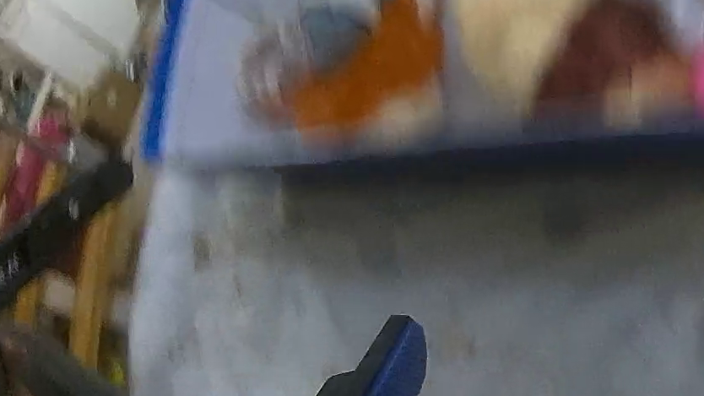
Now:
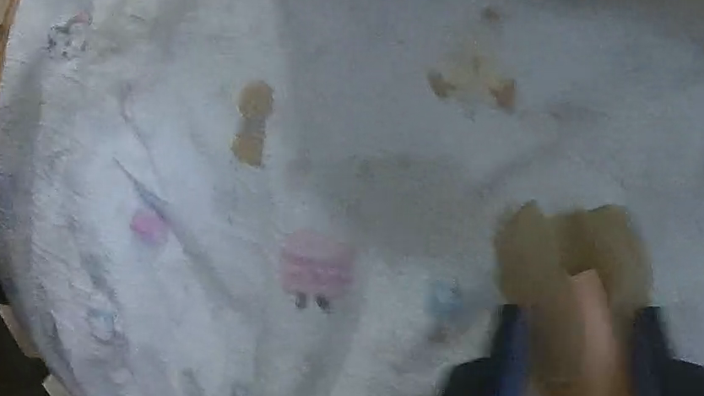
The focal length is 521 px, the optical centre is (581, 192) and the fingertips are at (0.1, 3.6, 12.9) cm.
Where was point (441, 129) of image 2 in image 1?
[441, 377]
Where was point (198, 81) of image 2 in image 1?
[292, 373]
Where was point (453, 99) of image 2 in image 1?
[443, 357]
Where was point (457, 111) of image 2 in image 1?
[446, 365]
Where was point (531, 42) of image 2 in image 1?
[477, 313]
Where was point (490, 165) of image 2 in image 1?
[472, 393]
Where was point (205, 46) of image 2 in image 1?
[291, 350]
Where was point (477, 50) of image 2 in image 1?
[449, 326]
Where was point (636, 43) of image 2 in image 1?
[536, 297]
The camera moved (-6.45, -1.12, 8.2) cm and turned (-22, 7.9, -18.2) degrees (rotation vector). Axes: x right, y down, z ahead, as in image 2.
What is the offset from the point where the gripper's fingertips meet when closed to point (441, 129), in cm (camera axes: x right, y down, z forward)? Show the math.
Same point in image 1: (441, 377)
Lens distortion: too large to triangulate
Depth by eye ≈ 13.7 cm
Right of the camera = (x - centre x) · depth / focal length = (441 - 581) · 13.7 / 521 = -3.7 cm
Down from the camera = (y - centre y) · depth / focal length = (129 - 192) · 13.7 / 521 = -1.7 cm
From the fingertips = (right, down, depth) - fingertips = (-3.7, -1.7, 13.7) - (0.1, 3.6, 12.9) = (-3.8, -5.3, 0.8) cm
Would closing now pinch that exact spot? no
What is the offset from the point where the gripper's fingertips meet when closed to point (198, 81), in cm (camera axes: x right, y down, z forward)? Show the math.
Same point in image 1: (292, 373)
Lens distortion: too large to triangulate
Depth by eye ≈ 14.8 cm
Right of the camera ≈ -13.8 cm
Down from the camera ≈ -4.0 cm
From the fingertips = (right, down, depth) - fingertips = (-13.8, -4.0, 14.8) - (0.1, 3.6, 12.9) = (-13.9, -7.6, 1.9) cm
Would closing now pinch that exact spot? no
